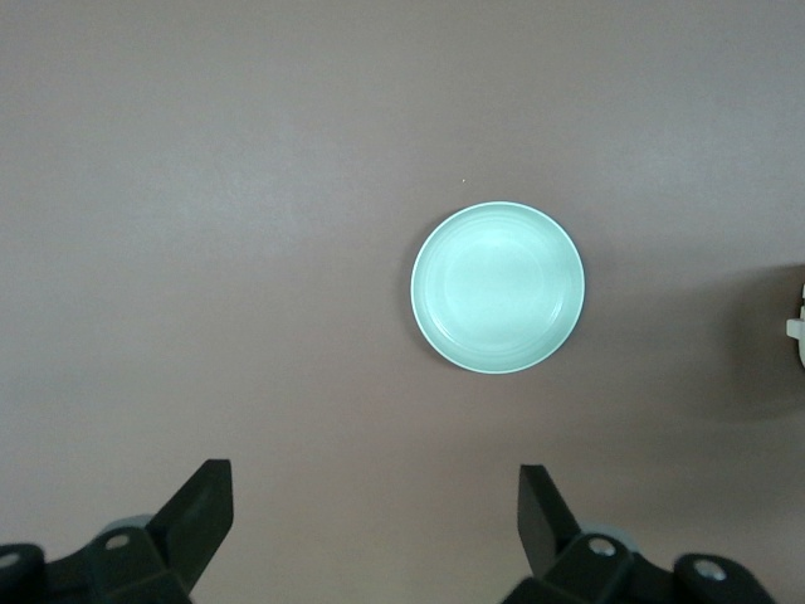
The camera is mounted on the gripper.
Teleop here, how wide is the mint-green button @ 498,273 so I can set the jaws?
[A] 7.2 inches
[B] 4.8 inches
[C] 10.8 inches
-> [A]
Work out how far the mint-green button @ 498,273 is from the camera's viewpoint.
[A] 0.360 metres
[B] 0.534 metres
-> [B]
